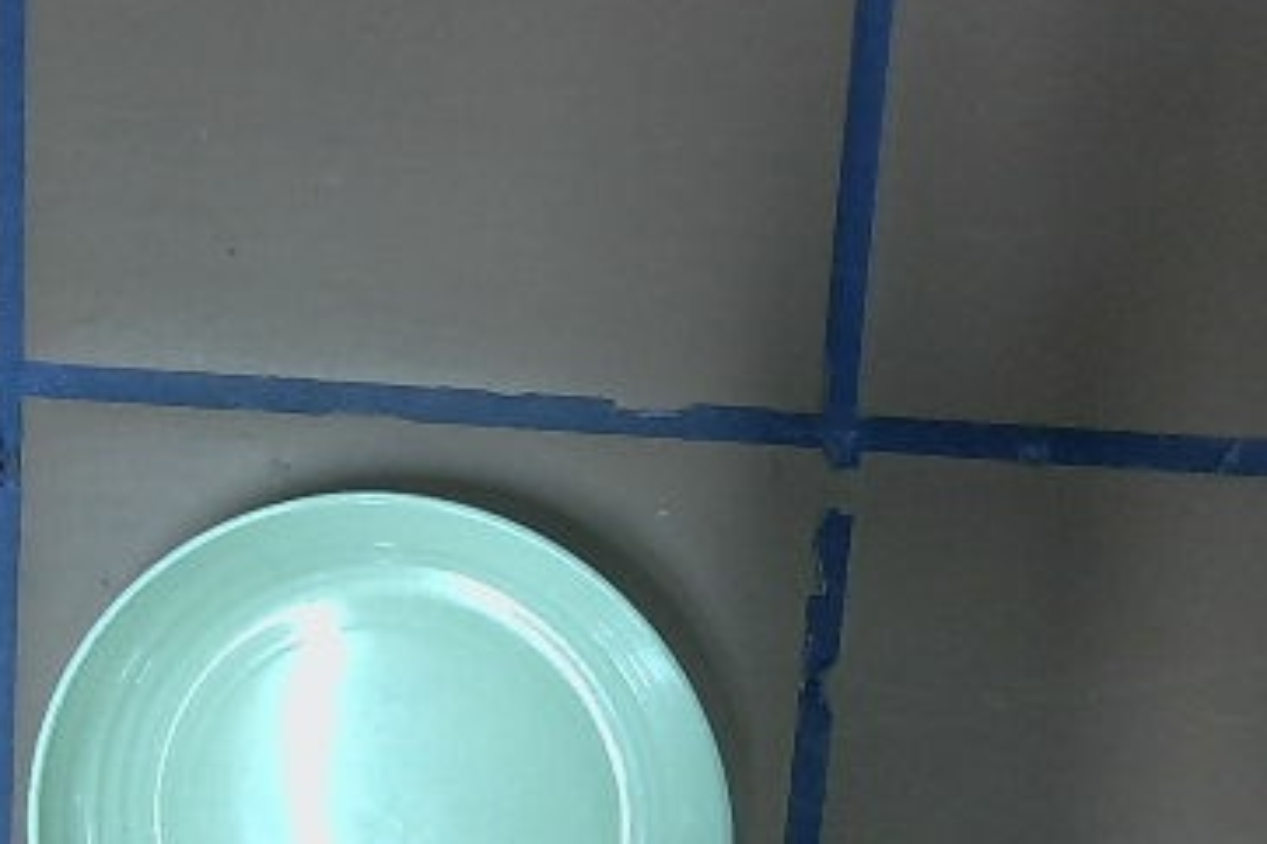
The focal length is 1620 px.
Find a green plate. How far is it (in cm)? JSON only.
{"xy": [379, 835], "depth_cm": 48.1}
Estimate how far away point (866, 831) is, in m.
0.472
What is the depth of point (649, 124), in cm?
44.9
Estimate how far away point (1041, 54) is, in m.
0.437
